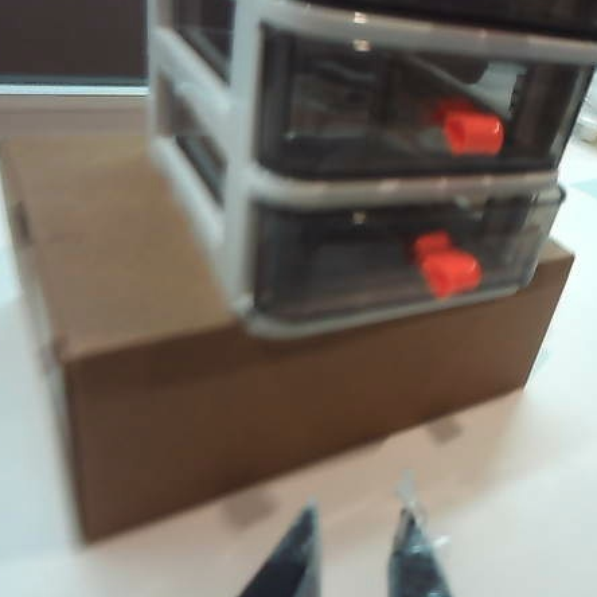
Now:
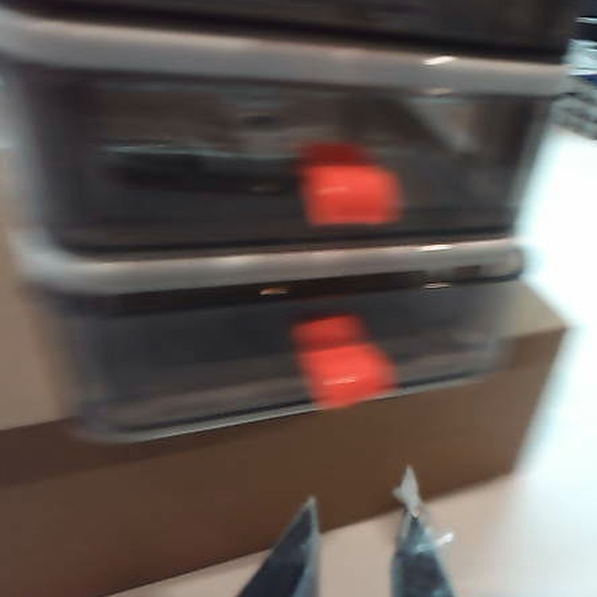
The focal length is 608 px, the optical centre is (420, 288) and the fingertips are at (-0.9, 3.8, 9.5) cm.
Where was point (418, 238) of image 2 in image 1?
[498, 173]
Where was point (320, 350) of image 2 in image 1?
[433, 255]
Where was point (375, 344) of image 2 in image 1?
[468, 253]
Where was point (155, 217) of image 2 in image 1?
[331, 152]
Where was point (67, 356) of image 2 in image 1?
[252, 263]
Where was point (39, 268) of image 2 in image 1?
[260, 189]
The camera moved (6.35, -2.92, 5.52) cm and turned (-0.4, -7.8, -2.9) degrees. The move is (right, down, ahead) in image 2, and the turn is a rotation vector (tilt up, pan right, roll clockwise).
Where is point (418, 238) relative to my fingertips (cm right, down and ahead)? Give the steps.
Match in image 1: (498, 173)
Lens distortion: small
Corrected for the turn = (498, 173) rotated by (0.4, 7.8, 2.9) degrees = (590, 172)
Disparity in x = 590 - 418 = 172 px
Pixels from centre = 590 - 420 = 170 px
Depth = (focal length · move right - pixels from centre · move ahead) / disparity = (608 · 6.35 - 170 · 5.52) / 172 = (3860.8 - 938.4) / 172 = 2922.4 / 172 = 17.0 cm
Right of the camera = (x - centre x) · depth / focal length = (418 - 420) · 17.0 / 608 = -0.1 cm
Down from the camera = (y - centre y) · depth / focal length = (238 - 288) · 17.0 / 608 = -1.4 cm
From the fingertips = (right, down, depth) - fingertips = (-0.1, -1.4, 17.0) - (-0.9, 3.8, 9.5) = (0.8, -5.2, 7.5) cm
Is that point where the fingertips would close? no
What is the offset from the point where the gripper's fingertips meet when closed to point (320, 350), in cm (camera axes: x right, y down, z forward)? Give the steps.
Match in image 1: (433, 255)
Lens distortion: small
Corrected for the turn = (433, 255) rotated by (0.4, 7.8, 2.9) degrees = (518, 253)
Disparity in x = 518 - 320 = 198 px
Pixels from centre = 518 - 420 = 98 px
Depth = (focal length · move right - pixels from centre · move ahead) / disparity = (608 · 6.35 - 98 · 5.52) / 198 = (3860.8 - 540.96) / 198 = 3319.84 / 198 = 16.8 cm
Right of the camera = (x - centre x) · depth / focal length = (320 - 420) · 16.8 / 608 = -2.8 cm
Down from the camera = (y - centre y) · depth / focal length = (350 - 288) · 16.8 / 608 = 1.7 cm
From the fingertips = (right, down, depth) - fingertips = (-2.8, 1.7, 16.8) - (-0.9, 3.8, 9.5) = (-1.9, -2.1, 7.3) cm
Is that point where the fingertips would close? no
